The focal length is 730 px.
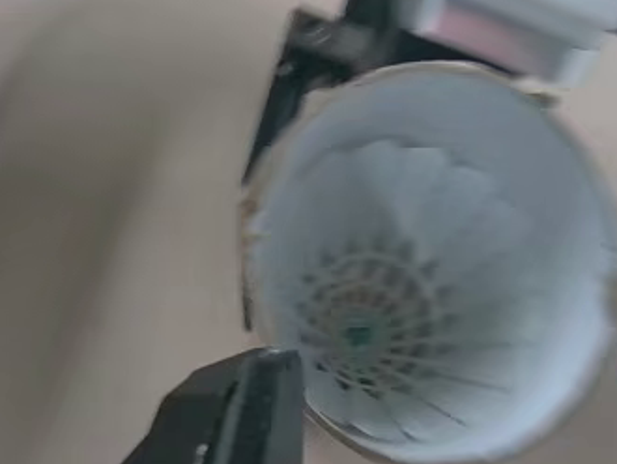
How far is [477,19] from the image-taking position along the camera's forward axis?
15.5 centimetres

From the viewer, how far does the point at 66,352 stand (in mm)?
245

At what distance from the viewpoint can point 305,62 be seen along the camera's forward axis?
0.191m

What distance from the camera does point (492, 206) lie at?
0.162 m

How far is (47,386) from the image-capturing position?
23.8 centimetres

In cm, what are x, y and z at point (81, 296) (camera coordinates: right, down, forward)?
(-7.7, 2.2, 25.8)

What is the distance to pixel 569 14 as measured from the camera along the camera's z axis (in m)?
0.148

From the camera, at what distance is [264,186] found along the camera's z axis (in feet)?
0.461

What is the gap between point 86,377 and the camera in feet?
0.792

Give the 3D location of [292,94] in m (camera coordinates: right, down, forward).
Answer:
(-0.004, -0.035, 0.196)

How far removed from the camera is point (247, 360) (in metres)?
0.084
